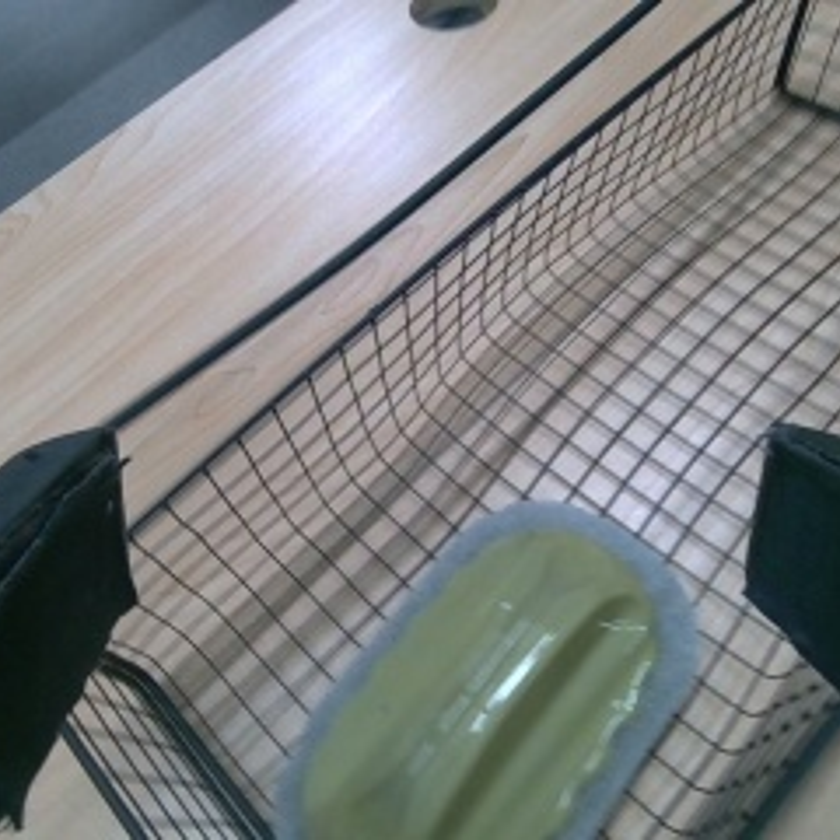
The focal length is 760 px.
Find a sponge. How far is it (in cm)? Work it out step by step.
Location: (495, 719)
Edge pixels: (382, 637), (618, 794)
Span in the image = √((618 - 382)² + (794 - 637)²) = 283 px
Physical span ≈ 7.5 cm
Depth = focal length · physical span / span in the image = 760 · 7.5 / 283 = 20.1 cm
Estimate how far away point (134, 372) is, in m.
0.330
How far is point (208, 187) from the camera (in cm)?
38.1
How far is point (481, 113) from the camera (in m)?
0.369
